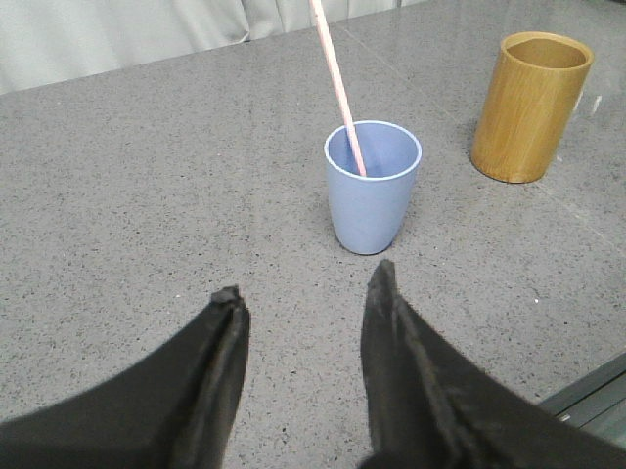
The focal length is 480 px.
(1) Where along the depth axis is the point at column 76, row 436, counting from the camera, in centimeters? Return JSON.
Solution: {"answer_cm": 6.0}
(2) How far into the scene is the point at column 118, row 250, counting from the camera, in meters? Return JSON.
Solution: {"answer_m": 0.453}
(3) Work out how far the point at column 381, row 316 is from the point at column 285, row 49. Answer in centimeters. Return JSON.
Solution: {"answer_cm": 68.4}
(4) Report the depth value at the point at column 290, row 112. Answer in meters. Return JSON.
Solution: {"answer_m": 0.615}
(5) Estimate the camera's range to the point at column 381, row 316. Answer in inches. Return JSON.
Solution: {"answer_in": 4.4}
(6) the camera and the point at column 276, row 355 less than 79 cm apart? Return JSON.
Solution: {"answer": true}
